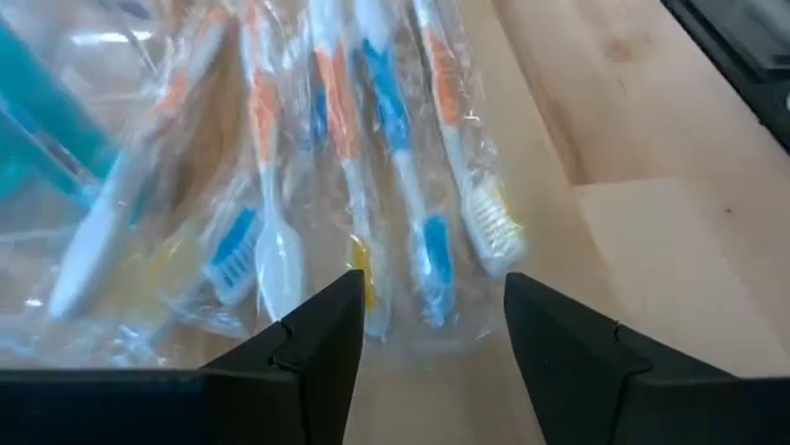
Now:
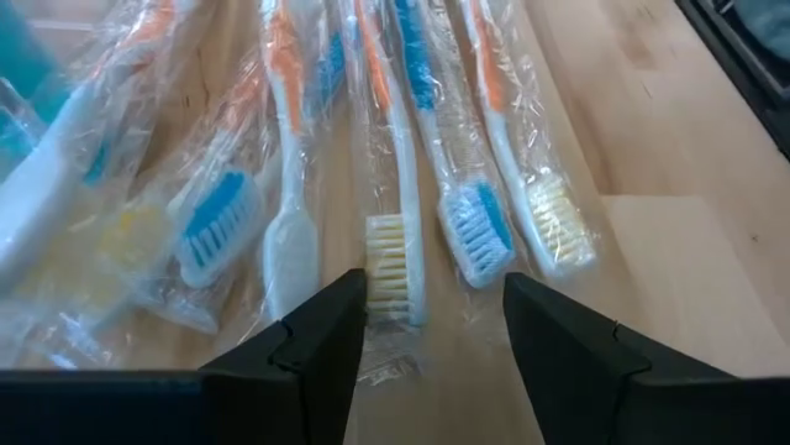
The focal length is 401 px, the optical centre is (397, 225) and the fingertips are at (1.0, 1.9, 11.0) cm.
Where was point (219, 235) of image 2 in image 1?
[241, 259]
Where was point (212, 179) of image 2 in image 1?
[232, 214]
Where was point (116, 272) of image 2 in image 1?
[161, 297]
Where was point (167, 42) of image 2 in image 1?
[181, 109]
